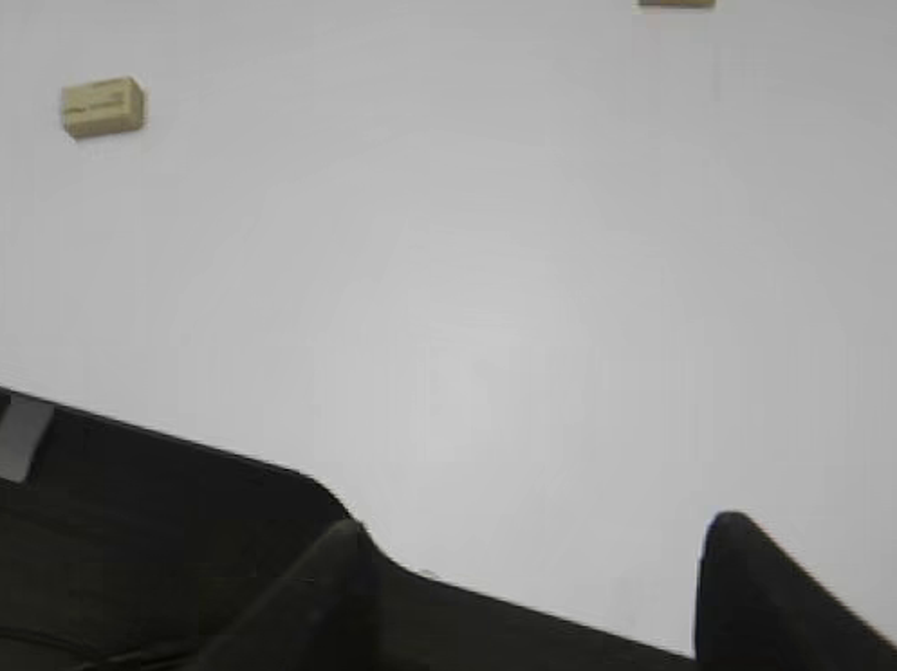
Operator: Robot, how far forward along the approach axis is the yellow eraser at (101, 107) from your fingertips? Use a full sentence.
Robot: Counting only the direction the gripper points, the yellow eraser at (101, 107) is ahead of the jaw tips by 314 millimetres.
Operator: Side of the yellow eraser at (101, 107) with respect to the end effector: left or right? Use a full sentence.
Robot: The yellow eraser at (101, 107) is positioned to the gripper's left.
